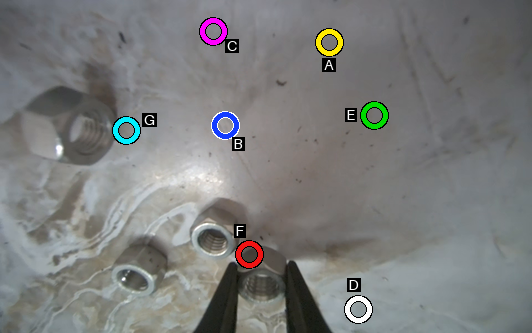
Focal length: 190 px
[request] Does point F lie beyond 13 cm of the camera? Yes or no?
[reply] No
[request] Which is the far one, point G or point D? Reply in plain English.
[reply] Checking point G against point D, the farther from the camera turns out to be point D.
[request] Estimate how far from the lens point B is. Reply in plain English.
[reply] The range from the camera to point B is 7.8 cm.
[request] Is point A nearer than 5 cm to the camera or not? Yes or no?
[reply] No
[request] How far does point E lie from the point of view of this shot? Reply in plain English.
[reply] The estimated depth of point E from the camera is 7.3 cm.
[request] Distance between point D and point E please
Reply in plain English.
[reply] In the real scene, point D and point E are separated by 11.1 cm, point to point.
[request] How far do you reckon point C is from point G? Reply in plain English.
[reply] Measured point to point, point C and point G are 5.3 cm apart.
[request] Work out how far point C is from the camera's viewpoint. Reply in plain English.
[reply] The distance between the lens and point C is 6.6 cm.
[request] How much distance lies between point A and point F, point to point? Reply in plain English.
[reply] The estimated distance from point F to point A is 9.1 cm.
